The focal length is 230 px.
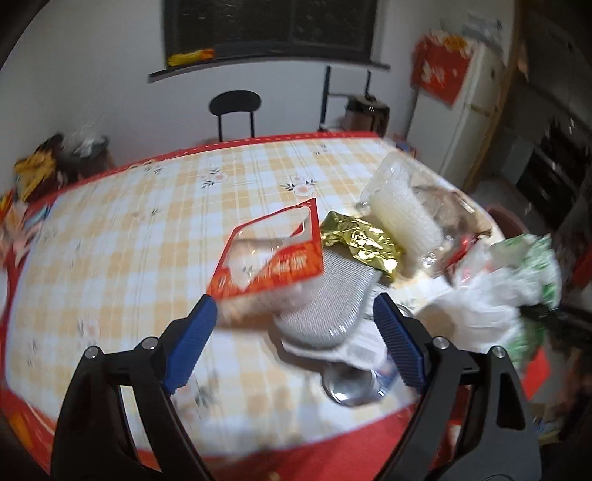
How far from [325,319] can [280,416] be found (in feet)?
0.385

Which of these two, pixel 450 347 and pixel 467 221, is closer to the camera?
pixel 450 347

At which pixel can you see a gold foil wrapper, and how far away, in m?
[359, 241], 0.279 m

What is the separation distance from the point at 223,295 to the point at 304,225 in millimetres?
112

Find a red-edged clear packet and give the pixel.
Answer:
(273, 252)

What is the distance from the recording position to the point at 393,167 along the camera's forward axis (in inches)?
13.10

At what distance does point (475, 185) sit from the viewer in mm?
1729

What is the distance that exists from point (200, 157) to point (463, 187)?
2.175 metres

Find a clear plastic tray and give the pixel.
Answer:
(403,207)

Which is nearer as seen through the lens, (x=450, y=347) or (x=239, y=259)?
(x=450, y=347)

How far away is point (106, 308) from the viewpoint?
0.771 ft

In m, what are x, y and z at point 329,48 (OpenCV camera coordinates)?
(0.230, -1.302, 1.160)

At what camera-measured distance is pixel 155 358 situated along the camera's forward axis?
6.0cm

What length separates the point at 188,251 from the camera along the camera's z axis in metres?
0.315

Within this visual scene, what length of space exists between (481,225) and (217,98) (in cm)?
107.2

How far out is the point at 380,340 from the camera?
0.659ft

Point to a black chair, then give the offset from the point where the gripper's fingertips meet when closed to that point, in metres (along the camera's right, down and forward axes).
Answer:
(234,107), offset (-0.285, -0.635, 0.774)

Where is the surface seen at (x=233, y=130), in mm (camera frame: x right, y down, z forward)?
(-386, -655, 1257)

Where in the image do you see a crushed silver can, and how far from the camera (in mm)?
(352, 388), 191 mm

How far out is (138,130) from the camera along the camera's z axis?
956 millimetres

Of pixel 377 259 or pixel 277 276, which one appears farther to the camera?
pixel 377 259

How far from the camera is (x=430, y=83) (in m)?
1.183
